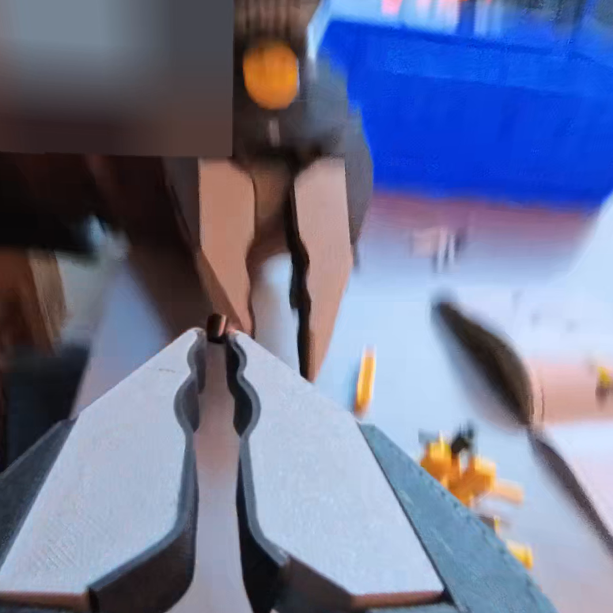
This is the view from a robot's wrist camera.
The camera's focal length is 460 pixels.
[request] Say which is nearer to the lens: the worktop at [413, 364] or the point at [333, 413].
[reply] point at [333, 413]
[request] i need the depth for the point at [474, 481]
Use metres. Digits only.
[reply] 0.186
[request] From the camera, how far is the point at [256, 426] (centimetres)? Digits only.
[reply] 9.3
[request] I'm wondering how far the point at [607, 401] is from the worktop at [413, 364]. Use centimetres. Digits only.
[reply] 9.8
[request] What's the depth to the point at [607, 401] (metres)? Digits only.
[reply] 0.280
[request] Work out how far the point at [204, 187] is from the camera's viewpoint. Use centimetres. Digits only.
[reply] 21.6
